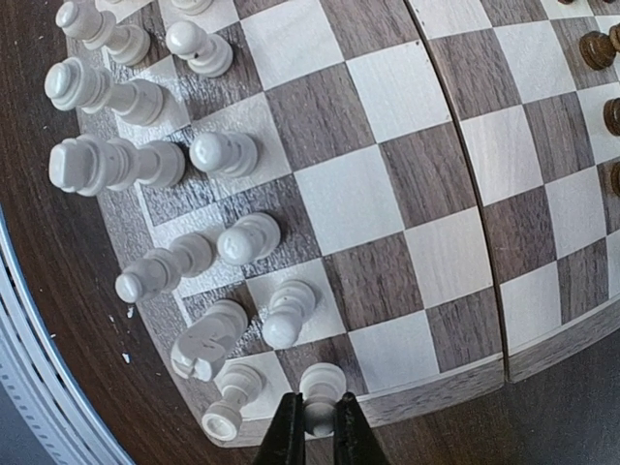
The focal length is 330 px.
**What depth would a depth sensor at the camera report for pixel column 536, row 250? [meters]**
Somewhere near 0.106 metres.

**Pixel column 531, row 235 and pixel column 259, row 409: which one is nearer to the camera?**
Pixel column 531, row 235 is in front.

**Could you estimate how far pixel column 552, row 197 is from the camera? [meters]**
Its depth is about 0.102 metres.

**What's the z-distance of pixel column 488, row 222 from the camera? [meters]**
I'd say 0.106 metres.

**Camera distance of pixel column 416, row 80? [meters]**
About 0.100 metres from the camera.

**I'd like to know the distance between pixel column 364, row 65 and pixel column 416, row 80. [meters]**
Roughly 0.018 metres.

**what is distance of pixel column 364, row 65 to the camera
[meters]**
Close to 0.101 metres.

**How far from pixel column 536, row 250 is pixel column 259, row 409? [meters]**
About 0.132 metres apart.

